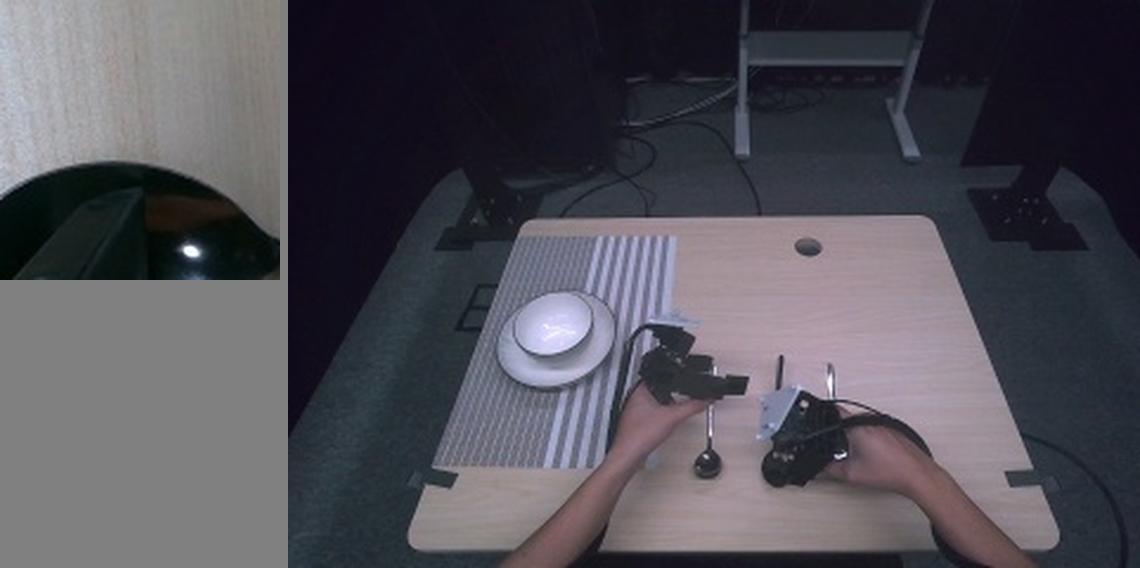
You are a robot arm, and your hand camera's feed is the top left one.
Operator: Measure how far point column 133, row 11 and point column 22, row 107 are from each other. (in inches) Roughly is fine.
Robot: Around 1 in, point to point.
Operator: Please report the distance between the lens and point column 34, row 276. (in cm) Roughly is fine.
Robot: That's 7 cm.
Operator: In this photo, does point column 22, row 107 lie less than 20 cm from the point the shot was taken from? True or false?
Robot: true
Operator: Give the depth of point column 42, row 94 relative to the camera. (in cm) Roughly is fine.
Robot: Point column 42, row 94 sits about 12 cm away.
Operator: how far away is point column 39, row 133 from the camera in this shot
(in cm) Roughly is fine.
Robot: Depth: 11 cm.
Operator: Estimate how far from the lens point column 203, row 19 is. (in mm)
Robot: That's 119 mm.
